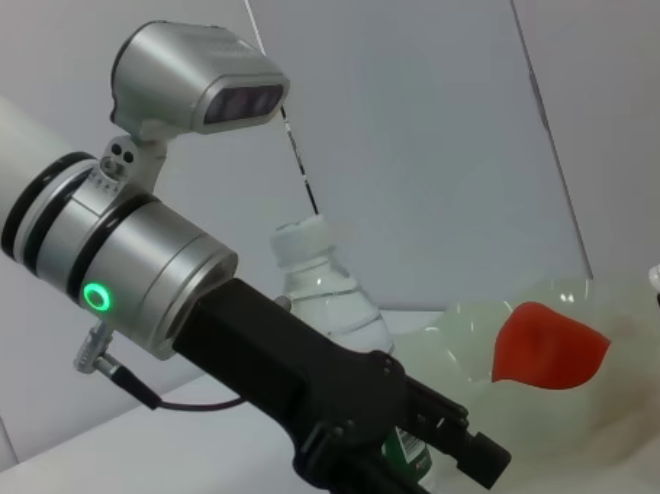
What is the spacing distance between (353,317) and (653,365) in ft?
0.675

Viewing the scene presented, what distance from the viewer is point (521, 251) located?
2.542 feet

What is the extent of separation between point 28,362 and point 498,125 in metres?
0.514

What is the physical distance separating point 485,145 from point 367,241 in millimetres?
248

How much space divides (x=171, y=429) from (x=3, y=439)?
7.45 inches

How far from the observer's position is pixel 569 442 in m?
0.498

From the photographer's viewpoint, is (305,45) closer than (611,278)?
No

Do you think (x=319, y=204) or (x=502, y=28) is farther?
(x=319, y=204)

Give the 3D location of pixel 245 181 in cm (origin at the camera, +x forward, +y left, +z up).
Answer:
(100.1, 9.6, 7.4)

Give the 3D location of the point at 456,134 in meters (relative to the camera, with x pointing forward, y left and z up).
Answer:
(0.790, -0.114, 0.103)

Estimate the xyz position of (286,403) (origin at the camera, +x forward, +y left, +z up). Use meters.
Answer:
(0.358, 0.017, -0.063)

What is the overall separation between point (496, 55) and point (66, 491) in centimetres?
49.8

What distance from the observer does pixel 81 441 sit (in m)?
0.861

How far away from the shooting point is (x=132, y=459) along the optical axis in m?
0.756

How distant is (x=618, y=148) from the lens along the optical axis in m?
0.646

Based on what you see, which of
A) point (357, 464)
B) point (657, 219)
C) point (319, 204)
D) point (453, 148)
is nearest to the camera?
point (357, 464)

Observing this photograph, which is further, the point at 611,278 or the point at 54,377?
the point at 54,377

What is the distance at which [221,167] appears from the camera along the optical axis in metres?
0.986

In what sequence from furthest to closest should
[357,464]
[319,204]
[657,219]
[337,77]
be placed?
1. [319,204]
2. [337,77]
3. [657,219]
4. [357,464]

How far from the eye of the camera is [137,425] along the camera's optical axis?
860 mm

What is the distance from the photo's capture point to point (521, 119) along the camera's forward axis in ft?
2.350

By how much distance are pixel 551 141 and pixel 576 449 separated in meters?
0.285

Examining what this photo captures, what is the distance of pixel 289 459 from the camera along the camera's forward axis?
0.633m
